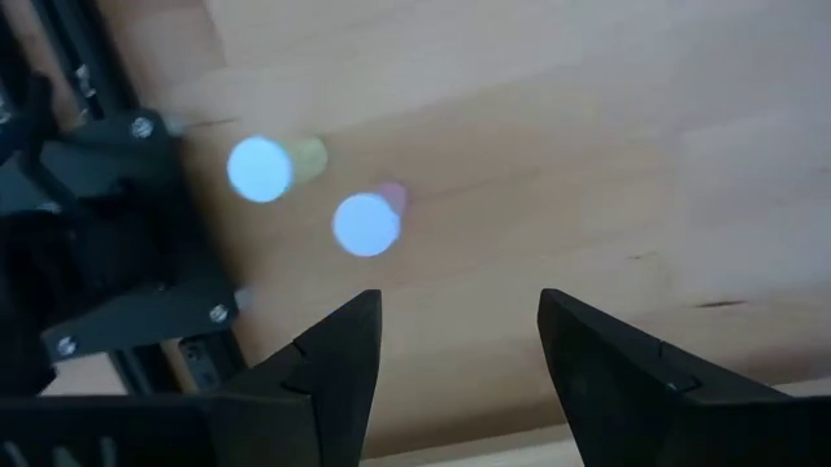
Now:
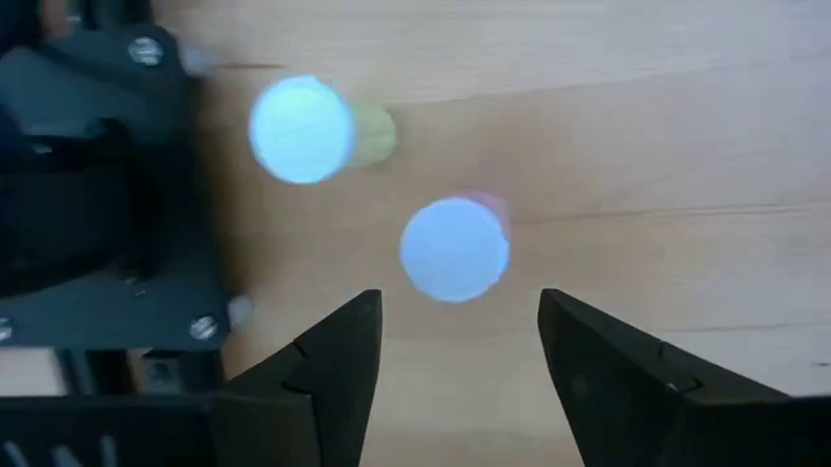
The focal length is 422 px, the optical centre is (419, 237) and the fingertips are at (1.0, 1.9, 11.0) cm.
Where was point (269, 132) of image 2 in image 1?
[241, 175]
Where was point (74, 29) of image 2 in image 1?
[86, 120]
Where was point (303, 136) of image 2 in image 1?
[261, 174]
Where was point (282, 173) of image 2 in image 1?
[255, 198]
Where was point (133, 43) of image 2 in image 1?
[132, 125]
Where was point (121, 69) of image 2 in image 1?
[126, 143]
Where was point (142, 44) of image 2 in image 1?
[138, 124]
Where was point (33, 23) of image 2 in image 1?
[50, 120]
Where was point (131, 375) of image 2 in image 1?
[167, 359]
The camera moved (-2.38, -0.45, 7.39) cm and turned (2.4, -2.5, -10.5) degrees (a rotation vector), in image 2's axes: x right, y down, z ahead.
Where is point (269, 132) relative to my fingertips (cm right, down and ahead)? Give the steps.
Match in image 1: (241, 175)
Lens distortion: small
Corrected for the turn = (241, 175) rotated by (-2.4, 2.5, 10.5) degrees = (276, 165)
Shift in y = 165 − 132 = 33 px
Pixels from centre = 165 − 237 = -72 px
Depth = (focal length × move down − pixels from centre × move ahead) / shift = (422 × (-0.45) − (-72) × 7.39) / 33 = (-189.9 − (-532.08)) / 33 = 342.18 / 33 = 10.4 cm
Right of the camera = (x − centre x) × depth / focal length = (269 − 419) × 10.4 / 422 = -3.7 cm
Down from the camera = (y − centre y) × depth / focal length = (132 − 237) × 10.4 / 422 = -2.6 cm
From the fingertips = (right, down, depth) − fingertips = (-3.7, -2.6, 10.4) − (1.0, 1.9, 11.0) = (-4.7, -4.5, -0.6) cm
Would closing now pinch that exact spot? no
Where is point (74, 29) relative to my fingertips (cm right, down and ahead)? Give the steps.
Match in image 1: (86, 120)
Lens distortion: small
Corrected for the turn = (86, 120) rotated by (-2.4, 2.5, 10.5) degrees = (143, 88)
Shift in x = 143 − 74 = 69 px
Pixels from centre = 143 − 419 = -276 px
Depth = (focal length × move right − pixels from centre × move ahead) / shift = (422 × (-2.38) − (-276) × 7.39) / 69 = (-1004.36 − (-2039.64)) / 69 = 1035.28 / 69 = 15.0 cm
Right of the camera ≈ -12.4 cm
Down from the camera ≈ -7.5 cm
From the fingertips = (right, down, depth) − fingertips = (-12.4, -7.5, 15.0) − (1.0, 1.9, 11.0) = (-13.4, -9.4, 4.0) cm
Would closing now pinch that exact spot? no
